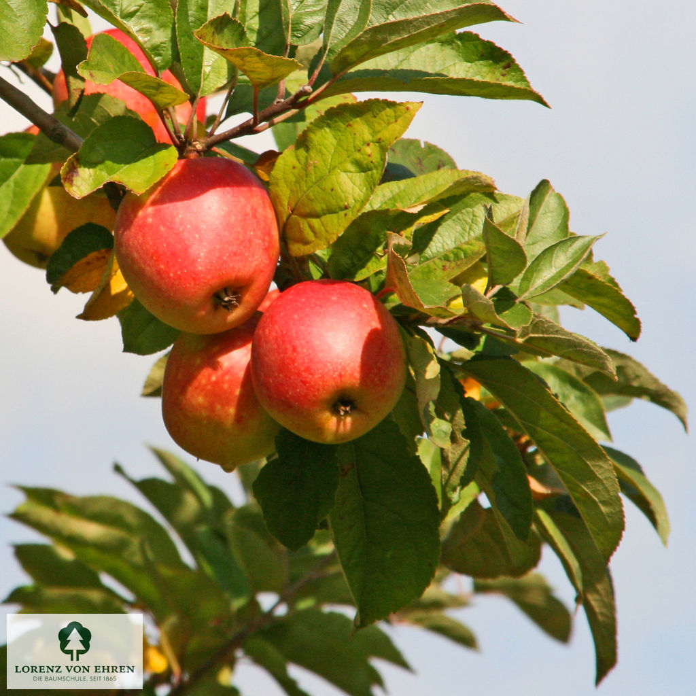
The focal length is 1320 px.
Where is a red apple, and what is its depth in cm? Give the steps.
Position in the image: (200, 245)
Endpoints: (185, 329), (213, 157)
Span in the image = √((213 − 185)² + (329 − 157)²) = 174 px
Actual span ≈ 7.5 cm
Depth = focal length × actual span / span in the image = 1320 × 7.5 / 174 = 56.9 cm
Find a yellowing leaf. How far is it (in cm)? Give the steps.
Position in the image: (108, 294)
Endpoints: (94, 320), (120, 270)
Span in the image = √((120 − 94)² + (320 − 270)²) = 56 px
Actual span ≈ 2.8 cm
Depth = focal length × actual span / span in the image = 1320 × 2.8 / 56 = 66.0 cm
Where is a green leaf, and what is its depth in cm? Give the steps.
Position in the image: (443, 71)
Endpoints: (326, 88), (523, 71)
Span in the image = √((523 − 326)² + (88 − 71)²) = 198 px
Actual span ≈ 8.7 cm
Depth = focal length × actual span / span in the image = 1320 × 8.7 / 198 = 58.0 cm
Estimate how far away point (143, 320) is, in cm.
67.0
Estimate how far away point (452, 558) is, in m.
0.85
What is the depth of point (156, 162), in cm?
56.6
